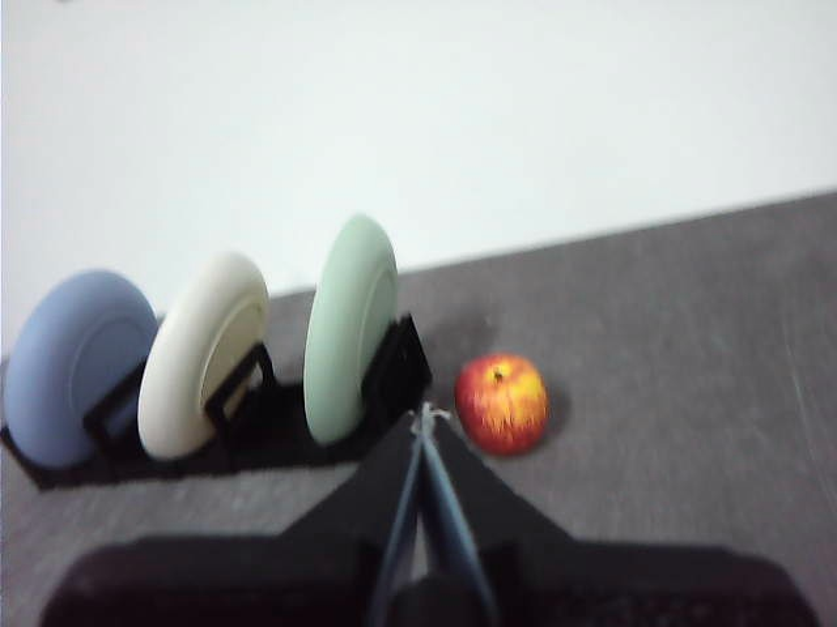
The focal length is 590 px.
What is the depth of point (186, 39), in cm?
73.6
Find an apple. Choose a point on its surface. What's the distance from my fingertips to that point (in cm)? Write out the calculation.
Where the fingertips would meet: at (428, 425), depth ≈ 13.4 cm
Apple: at (501, 404), depth ≈ 42.5 cm
Ahead = object depth − fingertip depth = 42.5 − 13.4 = 29.1 cm
Right of the fingertips ≈ 5.2 cm
Down from the fingertips ≈ 4.1 cm
Total distance = √(ahead² + right² + down²) = √(29.1² + 5.2² + 4.1²) = 29.8 cm
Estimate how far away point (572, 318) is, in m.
0.606
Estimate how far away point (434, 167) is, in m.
0.764
